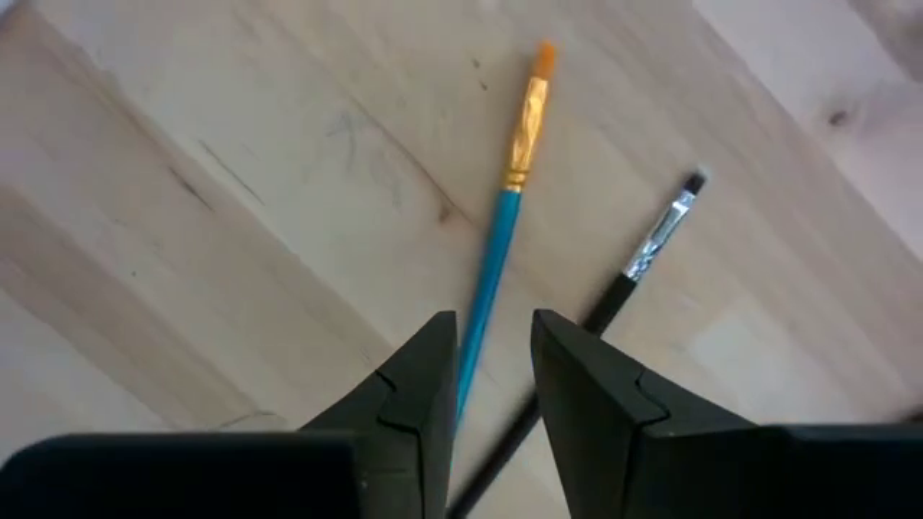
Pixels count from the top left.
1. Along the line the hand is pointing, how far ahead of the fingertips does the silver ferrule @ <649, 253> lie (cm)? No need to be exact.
4
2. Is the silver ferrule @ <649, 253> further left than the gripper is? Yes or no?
No.
